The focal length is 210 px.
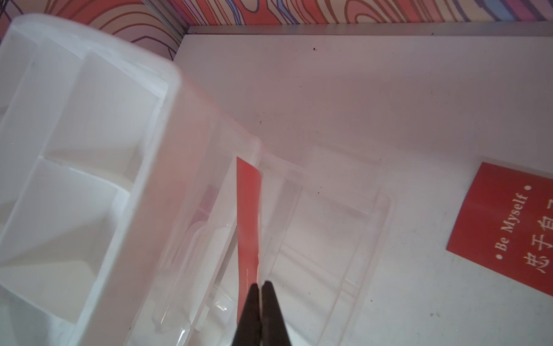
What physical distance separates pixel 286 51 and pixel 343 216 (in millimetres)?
290

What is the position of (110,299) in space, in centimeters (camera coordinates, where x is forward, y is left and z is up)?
(9.8, 8.5, -6.0)

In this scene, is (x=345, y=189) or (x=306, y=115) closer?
(x=345, y=189)

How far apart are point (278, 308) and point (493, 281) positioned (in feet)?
0.817

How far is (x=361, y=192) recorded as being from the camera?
0.890 feet

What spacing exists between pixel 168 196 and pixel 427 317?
27.1 cm

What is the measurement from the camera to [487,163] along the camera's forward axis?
232 mm

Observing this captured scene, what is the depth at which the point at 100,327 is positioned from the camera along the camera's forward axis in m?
0.097

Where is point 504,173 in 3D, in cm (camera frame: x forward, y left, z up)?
(22.5, -23.0, -0.1)

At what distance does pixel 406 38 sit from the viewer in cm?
30.2

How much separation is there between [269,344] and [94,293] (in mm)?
92

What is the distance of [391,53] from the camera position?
0.305m

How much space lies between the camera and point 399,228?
247 millimetres

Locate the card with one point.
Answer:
(250, 222)

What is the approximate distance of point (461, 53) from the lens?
10.63 inches

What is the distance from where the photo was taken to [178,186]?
116 mm

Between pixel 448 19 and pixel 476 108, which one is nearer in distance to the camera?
pixel 476 108

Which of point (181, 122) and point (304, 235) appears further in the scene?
point (304, 235)
